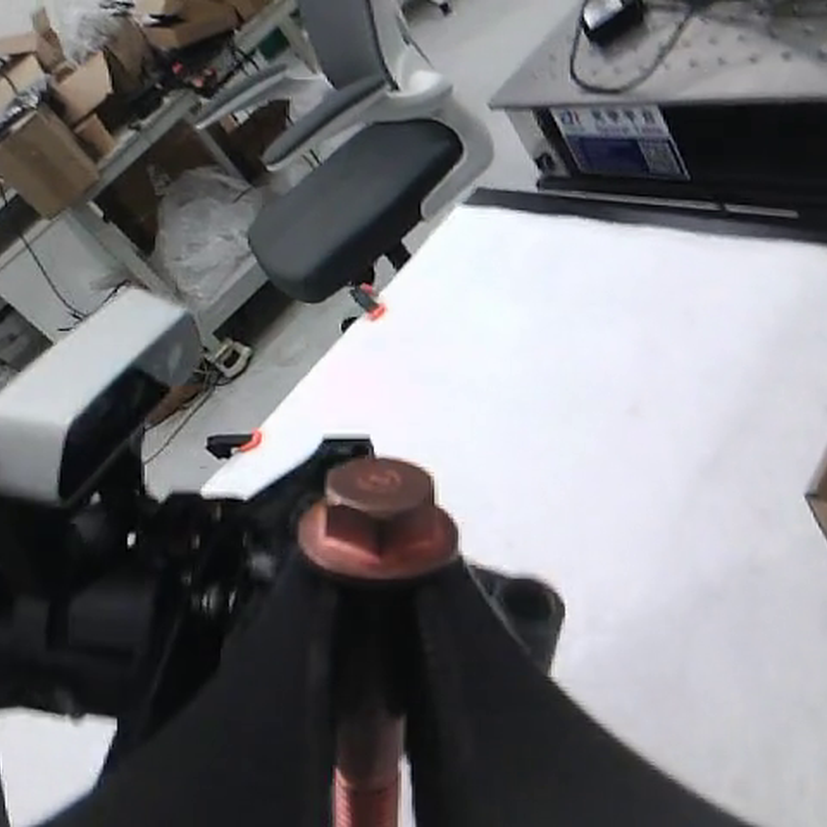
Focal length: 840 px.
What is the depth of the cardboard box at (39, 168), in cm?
207.3
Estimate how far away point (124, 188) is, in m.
2.806
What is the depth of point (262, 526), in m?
0.251
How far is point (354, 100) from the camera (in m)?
1.616
